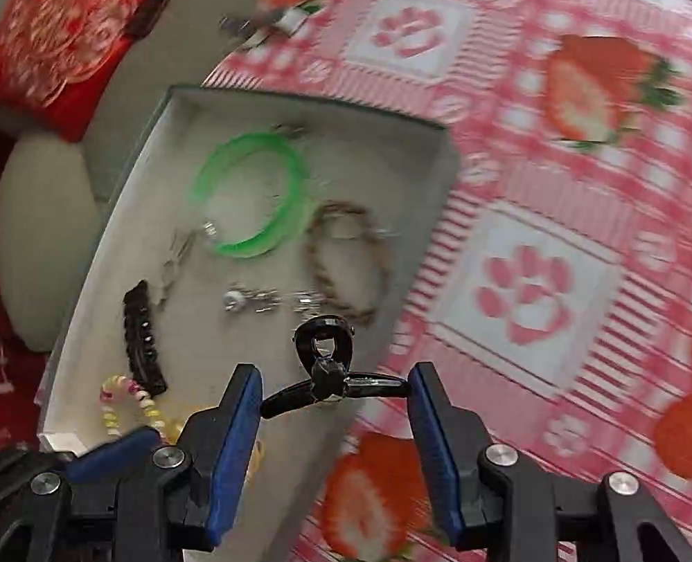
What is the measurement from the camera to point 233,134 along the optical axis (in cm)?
26.4

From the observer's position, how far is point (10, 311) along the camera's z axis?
19.00 inches

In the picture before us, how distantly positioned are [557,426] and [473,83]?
181 millimetres

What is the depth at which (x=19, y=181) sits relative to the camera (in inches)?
21.51

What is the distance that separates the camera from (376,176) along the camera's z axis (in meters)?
0.216

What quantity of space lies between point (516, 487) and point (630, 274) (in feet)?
0.470

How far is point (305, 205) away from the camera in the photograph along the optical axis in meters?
0.229

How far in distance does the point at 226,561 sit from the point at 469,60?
328 millimetres

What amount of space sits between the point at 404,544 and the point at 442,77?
0.249 metres

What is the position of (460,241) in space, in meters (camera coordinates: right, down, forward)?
(0.055, -0.019, 0.199)

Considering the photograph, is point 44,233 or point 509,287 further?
point 44,233

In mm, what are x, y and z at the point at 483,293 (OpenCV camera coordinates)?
(64, 6, 190)

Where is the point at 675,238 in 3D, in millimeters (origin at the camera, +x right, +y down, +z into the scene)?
(155, -19, 156)

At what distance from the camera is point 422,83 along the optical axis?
0.732 feet

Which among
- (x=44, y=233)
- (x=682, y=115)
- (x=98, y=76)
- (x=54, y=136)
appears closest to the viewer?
(x=682, y=115)

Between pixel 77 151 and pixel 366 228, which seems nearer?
pixel 366 228

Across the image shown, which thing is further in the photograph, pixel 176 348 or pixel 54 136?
pixel 54 136

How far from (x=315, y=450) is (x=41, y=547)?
5.74 inches

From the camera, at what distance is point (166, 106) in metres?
0.265

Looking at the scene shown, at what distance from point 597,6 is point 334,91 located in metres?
0.179

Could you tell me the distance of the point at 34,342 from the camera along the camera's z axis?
0.481 metres

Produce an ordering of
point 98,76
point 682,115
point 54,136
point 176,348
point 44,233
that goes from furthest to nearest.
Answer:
point 54,136
point 98,76
point 44,233
point 176,348
point 682,115

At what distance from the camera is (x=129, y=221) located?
0.275m
